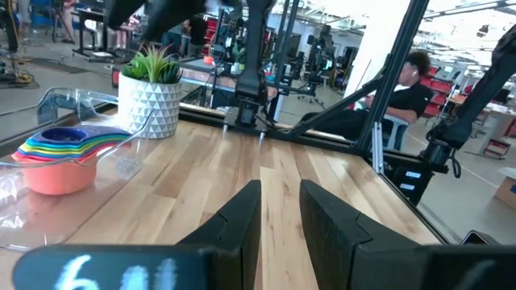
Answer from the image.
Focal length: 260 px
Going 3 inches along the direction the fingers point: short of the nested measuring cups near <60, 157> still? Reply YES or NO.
YES

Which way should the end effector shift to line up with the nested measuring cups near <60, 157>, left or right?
left

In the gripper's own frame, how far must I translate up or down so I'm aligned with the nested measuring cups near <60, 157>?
2.6 inches down

